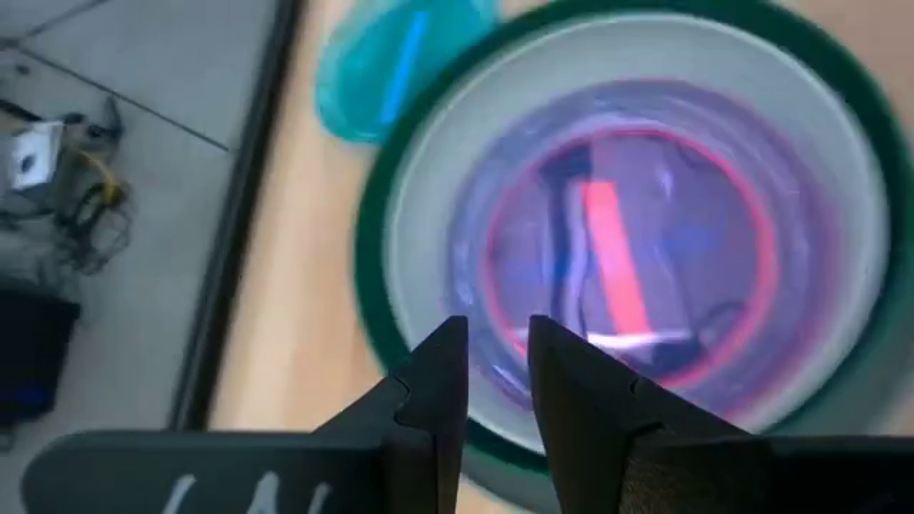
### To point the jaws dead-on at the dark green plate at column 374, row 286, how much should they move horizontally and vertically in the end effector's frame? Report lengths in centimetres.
It's 5.7 cm left and 4.2 cm down in the gripper's frame.

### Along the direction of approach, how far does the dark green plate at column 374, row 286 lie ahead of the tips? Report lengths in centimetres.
Roughly 13.3 cm ahead of the tips.

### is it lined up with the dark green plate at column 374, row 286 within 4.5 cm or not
no

